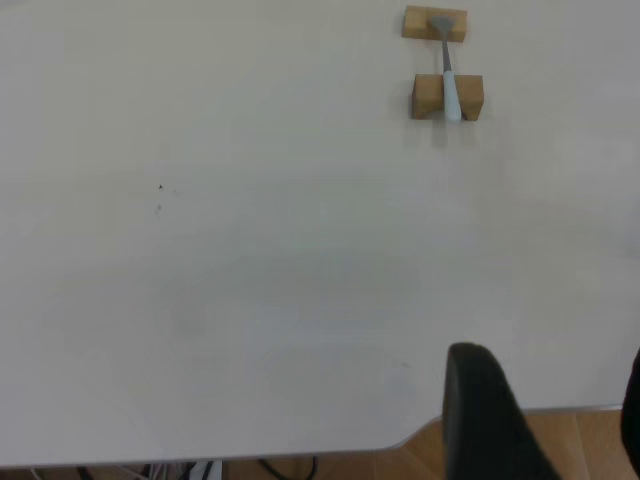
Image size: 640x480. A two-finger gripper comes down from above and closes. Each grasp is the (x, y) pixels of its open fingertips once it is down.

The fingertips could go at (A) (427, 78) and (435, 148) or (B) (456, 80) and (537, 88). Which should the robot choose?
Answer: A

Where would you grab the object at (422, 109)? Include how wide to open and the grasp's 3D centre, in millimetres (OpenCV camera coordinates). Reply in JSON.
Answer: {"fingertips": [[398, 103], [489, 122]], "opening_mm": 85, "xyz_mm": [108, -124, 568]}

